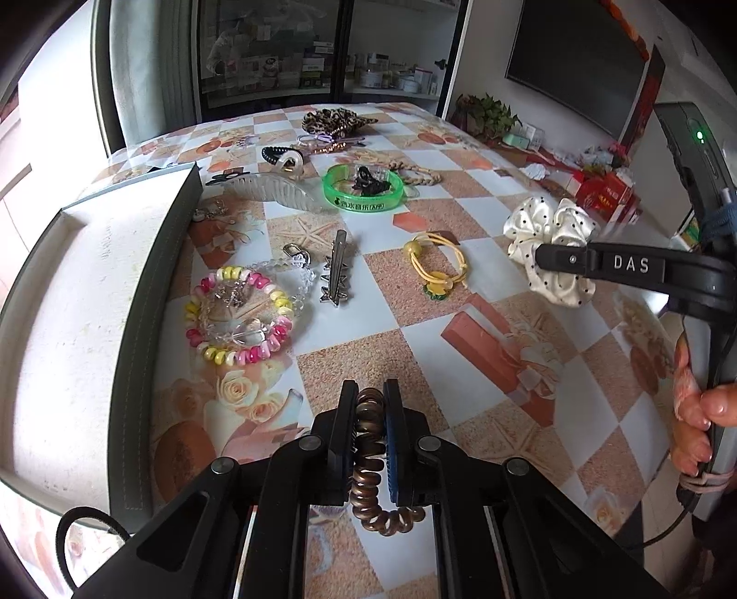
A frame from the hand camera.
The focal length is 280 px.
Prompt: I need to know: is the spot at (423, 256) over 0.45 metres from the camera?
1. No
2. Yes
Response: 1

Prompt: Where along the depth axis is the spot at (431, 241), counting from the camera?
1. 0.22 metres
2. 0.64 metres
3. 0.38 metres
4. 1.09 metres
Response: 1

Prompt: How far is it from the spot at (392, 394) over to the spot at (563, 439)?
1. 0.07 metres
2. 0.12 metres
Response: 2

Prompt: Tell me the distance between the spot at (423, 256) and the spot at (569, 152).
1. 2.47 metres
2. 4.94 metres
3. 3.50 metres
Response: 1

